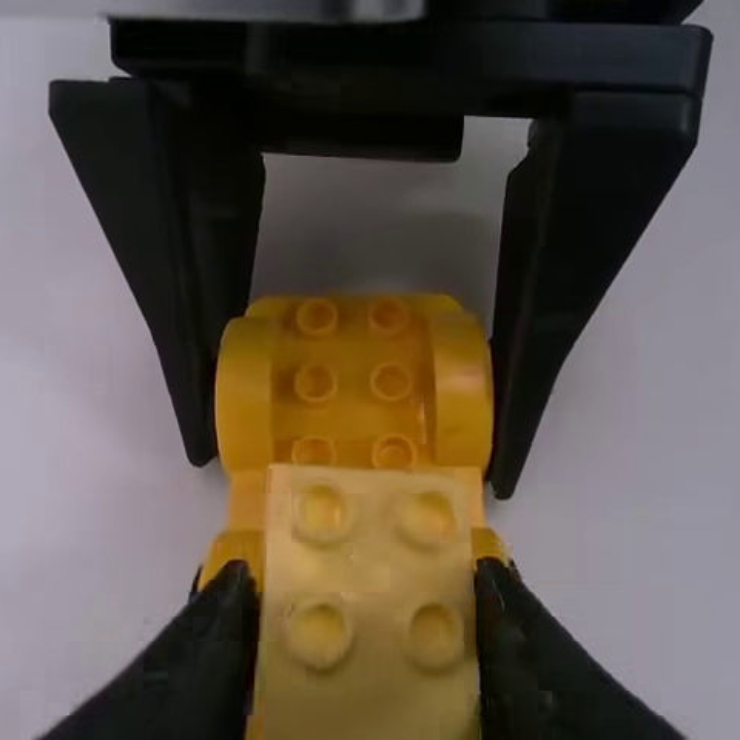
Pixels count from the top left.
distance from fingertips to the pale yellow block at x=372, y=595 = 0.3 inches
